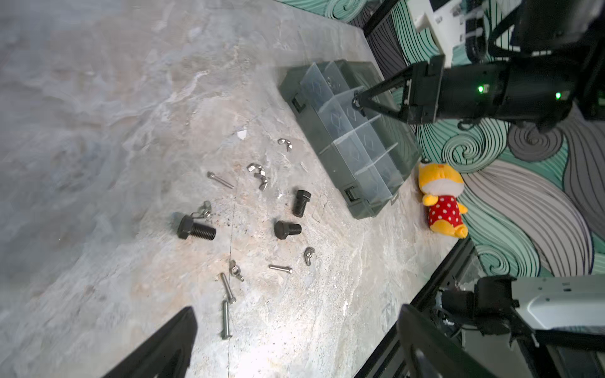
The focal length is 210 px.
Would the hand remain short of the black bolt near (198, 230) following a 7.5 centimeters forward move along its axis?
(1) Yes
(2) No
(1)
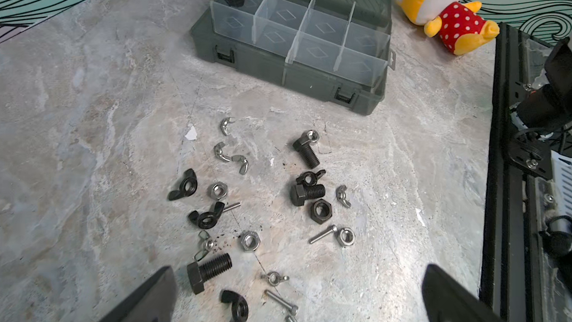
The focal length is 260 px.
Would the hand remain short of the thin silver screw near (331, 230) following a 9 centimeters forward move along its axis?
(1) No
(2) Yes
(2)
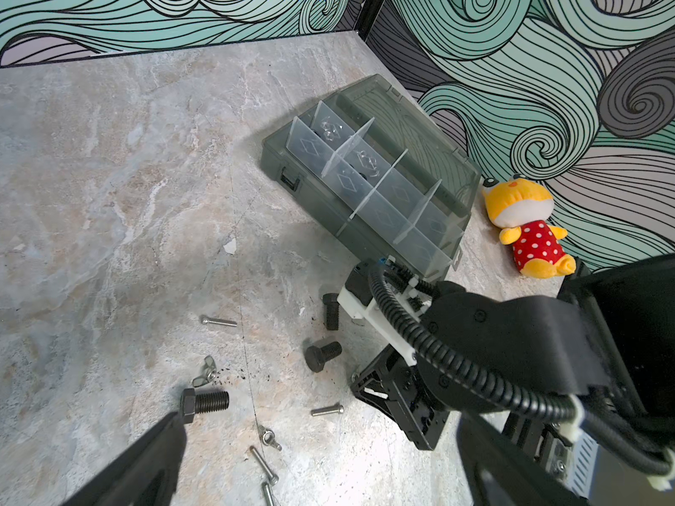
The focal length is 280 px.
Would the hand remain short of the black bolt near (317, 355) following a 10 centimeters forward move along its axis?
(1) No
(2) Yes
(2)
